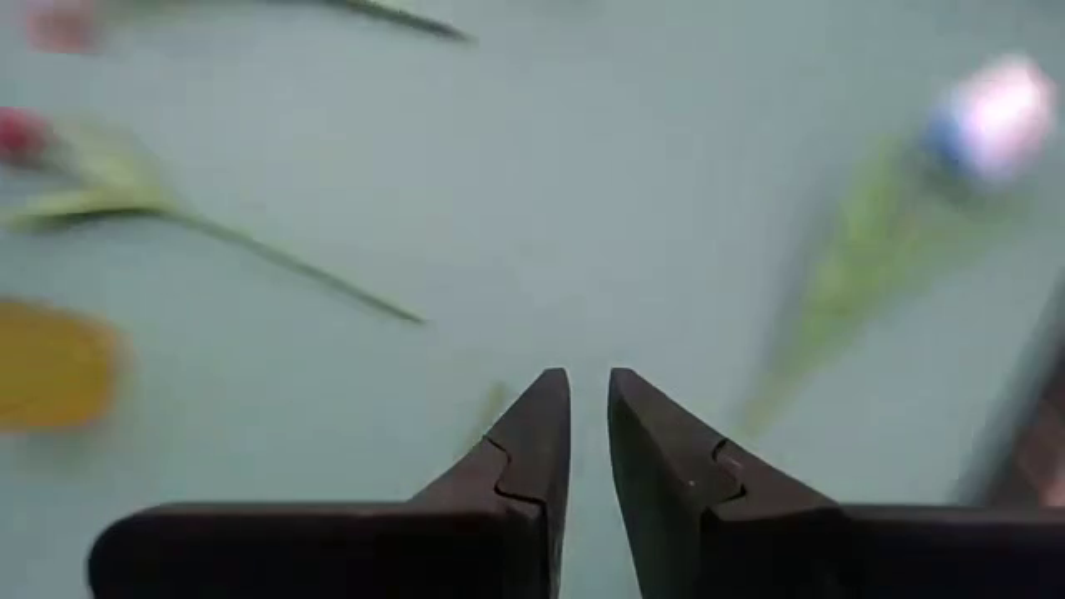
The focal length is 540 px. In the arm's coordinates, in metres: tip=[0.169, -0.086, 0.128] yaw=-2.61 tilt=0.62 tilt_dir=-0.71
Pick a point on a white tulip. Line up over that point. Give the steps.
White tulip: pixel (997, 113)
Where the gripper would land: (636, 411)
Offset right in the image ≈ 0.159 m
Offset up in the image ≈ 0.124 m
Image right, in the arm's axes = (cos(yaw), sin(yaw)) = (cos(-2.61), sin(-2.61)) = (-0.862, -0.507)
Image up, in the arm's axes = (-sin(yaw), cos(yaw)) = (0.507, -0.862)
Move = offset right × image right + offset up × image up = 0.159 × (-0.862, -0.507) + 0.124 × (0.507, -0.862) = (-0.074, -0.188) m
New position = tip + move = (0.169, -0.086) + (-0.074, -0.188) = (0.095, -0.274) m
Length of the move = √((-0.074)² + (-0.188)²) = 0.202 m
Lined up already (within 0.02 m)? 0.202 ≥ 0.02, so no
